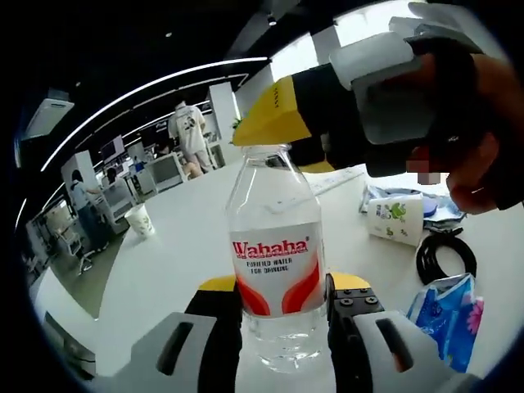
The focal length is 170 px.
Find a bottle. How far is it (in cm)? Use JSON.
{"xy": [273, 208], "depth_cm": 8.0}
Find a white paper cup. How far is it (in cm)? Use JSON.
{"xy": [139, 220], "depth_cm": 33.5}
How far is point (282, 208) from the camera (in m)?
0.08
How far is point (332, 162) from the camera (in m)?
0.10
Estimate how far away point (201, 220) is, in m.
0.39
